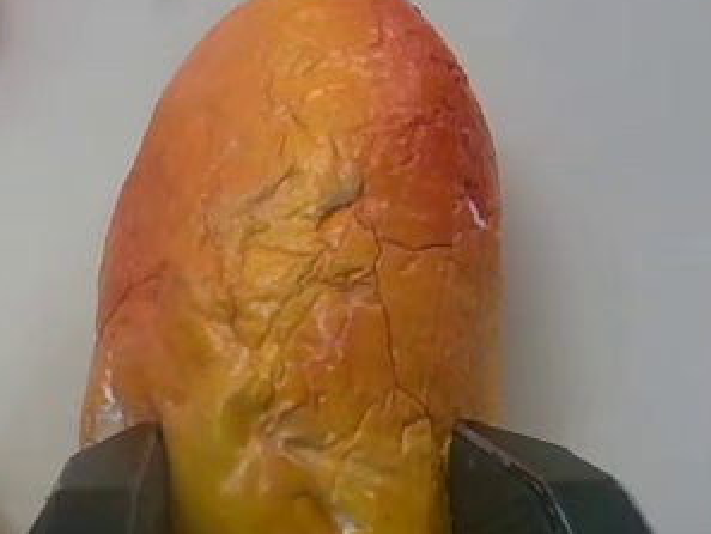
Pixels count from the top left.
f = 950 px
Query: Find the depth of the mango @ x=310, y=362. In mm, please.
Result: 92 millimetres
Query: Work out how far point x=192, y=381 is from the camera's viewpoint. In mm, please.
Result: 93 millimetres
Query: I need the depth offset of point x=80, y=29 relative to point x=223, y=221, please. In mm, please.
Result: 116 millimetres
Query: Looking at this photo, what's the depth of point x=209, y=310 (mm)?
Result: 96 millimetres
Query: Range to point x=355, y=372 (mm)?
Result: 93 millimetres
Query: What is the depth value of point x=420, y=195 (mm)?
Result: 105 millimetres
Query: Depth estimate for point x=305, y=274, please. In mm, please.
Result: 96 millimetres
